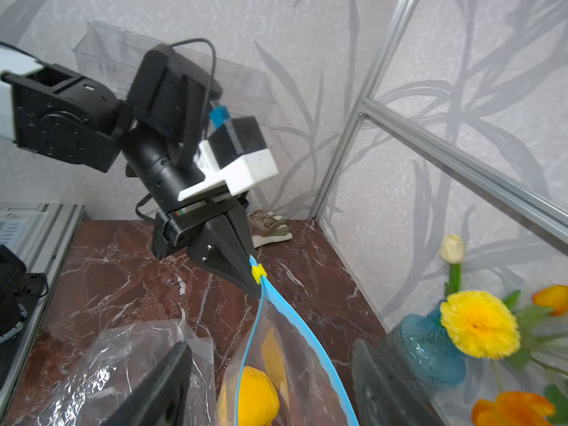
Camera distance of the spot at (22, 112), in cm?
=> 18 centimetres
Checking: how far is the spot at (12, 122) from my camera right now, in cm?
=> 18 centimetres
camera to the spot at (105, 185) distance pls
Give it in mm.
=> 605 millimetres
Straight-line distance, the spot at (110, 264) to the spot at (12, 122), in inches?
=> 16 inches
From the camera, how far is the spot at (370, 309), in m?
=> 0.65 metres
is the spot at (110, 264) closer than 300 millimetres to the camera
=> no
